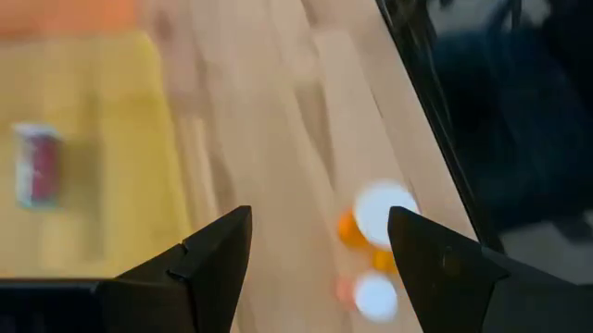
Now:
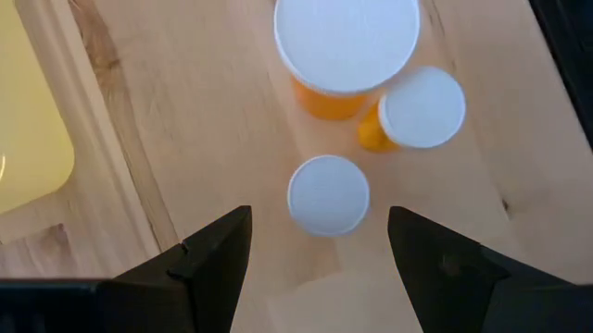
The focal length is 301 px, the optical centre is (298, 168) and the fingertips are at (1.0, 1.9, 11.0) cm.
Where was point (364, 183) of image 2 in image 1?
[390, 291]
